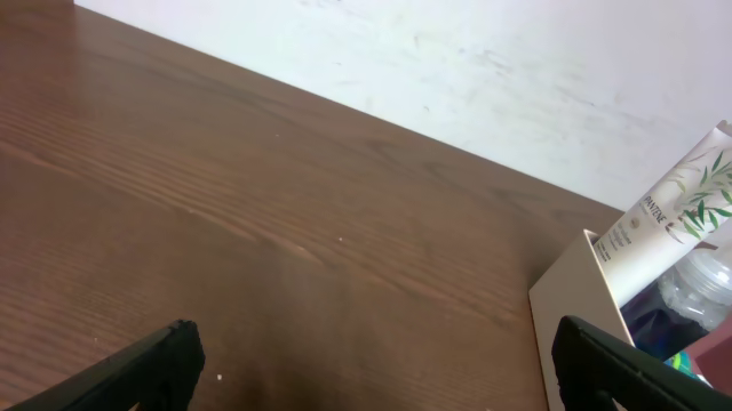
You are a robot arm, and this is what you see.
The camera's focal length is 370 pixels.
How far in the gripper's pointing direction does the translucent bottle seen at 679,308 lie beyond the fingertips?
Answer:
5.5 in.
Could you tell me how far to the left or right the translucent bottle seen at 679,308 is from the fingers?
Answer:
Right 9.0 in.
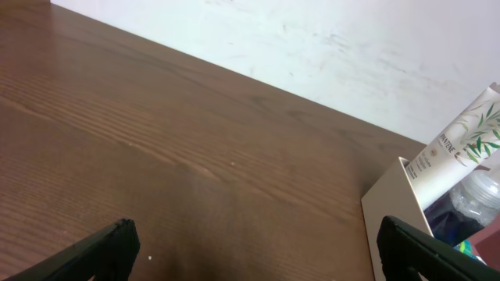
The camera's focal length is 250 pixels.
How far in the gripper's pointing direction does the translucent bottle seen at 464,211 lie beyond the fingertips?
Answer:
5.5 in.
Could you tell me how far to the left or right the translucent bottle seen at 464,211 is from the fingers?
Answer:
Right 9.0 in.
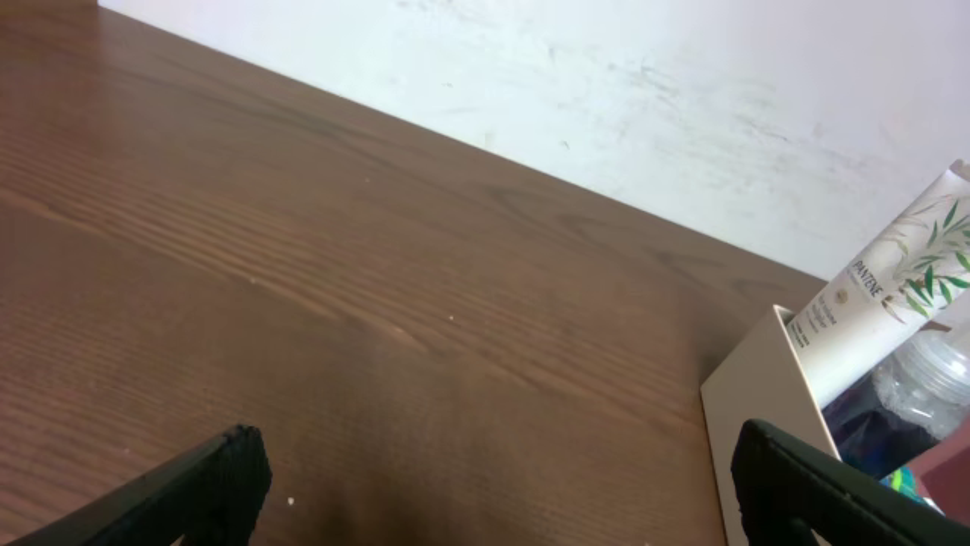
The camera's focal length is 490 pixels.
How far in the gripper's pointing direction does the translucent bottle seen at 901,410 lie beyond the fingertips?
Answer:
5.5 in.
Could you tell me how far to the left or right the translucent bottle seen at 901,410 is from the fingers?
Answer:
Right 9.1 in.
